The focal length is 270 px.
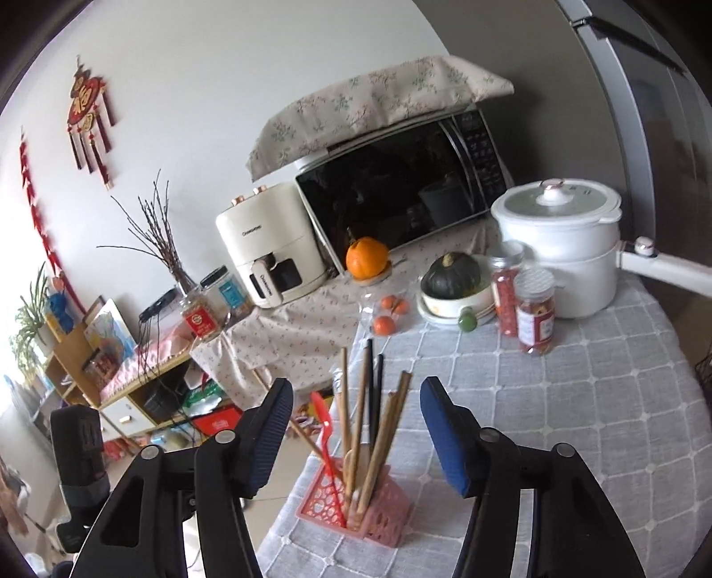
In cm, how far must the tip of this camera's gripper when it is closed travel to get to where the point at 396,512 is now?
20.1

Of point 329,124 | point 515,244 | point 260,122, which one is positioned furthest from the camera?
point 260,122

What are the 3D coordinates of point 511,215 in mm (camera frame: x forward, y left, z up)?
(340, -226, 143)

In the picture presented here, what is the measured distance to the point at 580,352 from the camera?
29.8 centimetres

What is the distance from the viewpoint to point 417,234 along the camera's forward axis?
586 mm

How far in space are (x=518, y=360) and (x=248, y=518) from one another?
2.751 ft

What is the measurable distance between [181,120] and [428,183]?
86.2 cm

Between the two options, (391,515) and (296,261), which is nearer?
(391,515)

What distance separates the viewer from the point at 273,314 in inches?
27.32

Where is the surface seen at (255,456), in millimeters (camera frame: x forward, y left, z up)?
(71, 31, -43)

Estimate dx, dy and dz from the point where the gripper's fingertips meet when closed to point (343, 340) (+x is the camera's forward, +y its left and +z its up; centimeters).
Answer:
(60.1, 3.9, -3.7)

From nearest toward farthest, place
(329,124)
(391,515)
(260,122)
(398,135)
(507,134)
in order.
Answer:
(391,515) < (329,124) < (398,135) < (507,134) < (260,122)

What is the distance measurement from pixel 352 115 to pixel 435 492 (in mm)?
622

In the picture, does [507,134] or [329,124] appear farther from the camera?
[507,134]

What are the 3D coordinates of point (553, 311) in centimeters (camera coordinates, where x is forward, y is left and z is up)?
(30.2, -26.3, 0.3)

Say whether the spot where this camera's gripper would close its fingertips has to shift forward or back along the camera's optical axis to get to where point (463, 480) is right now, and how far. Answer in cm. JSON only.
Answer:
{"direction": "back", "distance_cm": 6.4}

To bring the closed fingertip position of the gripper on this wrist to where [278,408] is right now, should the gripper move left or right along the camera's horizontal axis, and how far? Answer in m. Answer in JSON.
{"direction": "left", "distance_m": 0.031}

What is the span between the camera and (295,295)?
685 mm

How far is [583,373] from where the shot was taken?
27.2 centimetres

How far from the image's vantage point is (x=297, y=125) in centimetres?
42.9

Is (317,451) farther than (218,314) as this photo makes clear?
No

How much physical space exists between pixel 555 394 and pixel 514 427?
0.073 meters

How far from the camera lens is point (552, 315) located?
0.302 m

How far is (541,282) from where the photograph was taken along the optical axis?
29.3 cm

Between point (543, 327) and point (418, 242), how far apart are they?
37.8cm

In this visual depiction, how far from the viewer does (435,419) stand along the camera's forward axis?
0.097 m

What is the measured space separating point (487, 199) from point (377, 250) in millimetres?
309
